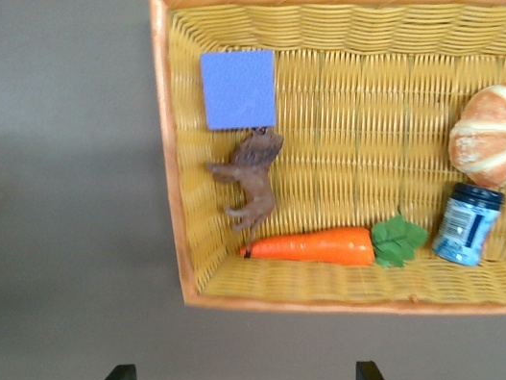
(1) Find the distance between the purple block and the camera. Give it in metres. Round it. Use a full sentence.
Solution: Relative to the camera, the purple block sits at a depth of 0.31 m.
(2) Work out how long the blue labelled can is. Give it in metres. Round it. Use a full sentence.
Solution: At its longest, the blue labelled can measures roughly 0.08 m.
